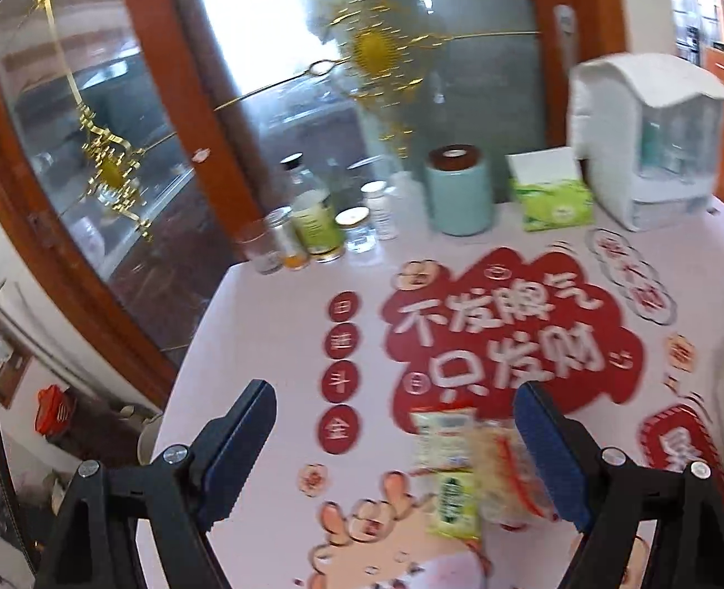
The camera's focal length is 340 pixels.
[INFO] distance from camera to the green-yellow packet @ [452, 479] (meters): 0.274
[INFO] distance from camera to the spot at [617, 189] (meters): 0.419
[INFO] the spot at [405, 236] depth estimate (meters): 0.581
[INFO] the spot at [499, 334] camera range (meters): 0.396
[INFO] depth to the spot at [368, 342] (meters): 0.453
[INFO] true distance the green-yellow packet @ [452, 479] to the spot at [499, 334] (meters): 0.193
